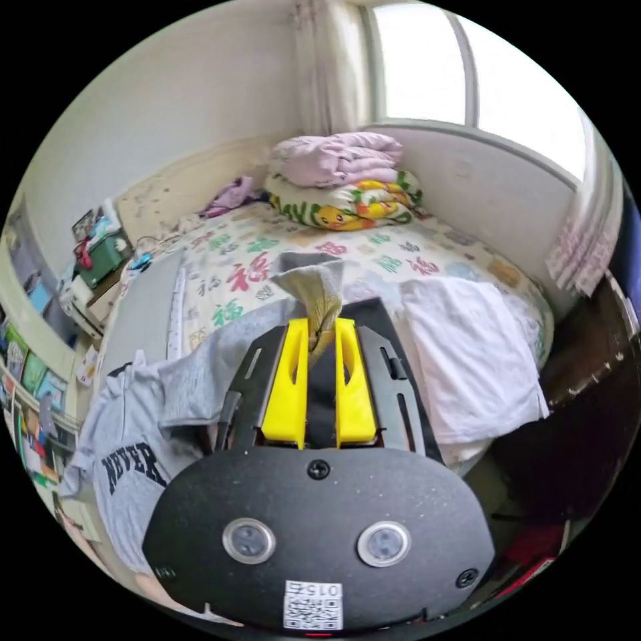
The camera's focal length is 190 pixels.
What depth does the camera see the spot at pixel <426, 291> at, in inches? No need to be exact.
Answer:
18 in.
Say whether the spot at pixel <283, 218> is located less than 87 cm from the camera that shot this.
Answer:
Nope.
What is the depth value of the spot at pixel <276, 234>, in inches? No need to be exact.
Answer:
41 in.
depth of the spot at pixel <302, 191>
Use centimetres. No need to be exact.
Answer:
102 cm.
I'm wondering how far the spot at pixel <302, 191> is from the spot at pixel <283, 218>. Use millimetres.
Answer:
251 mm.
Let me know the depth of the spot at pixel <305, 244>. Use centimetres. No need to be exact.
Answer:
93 cm.
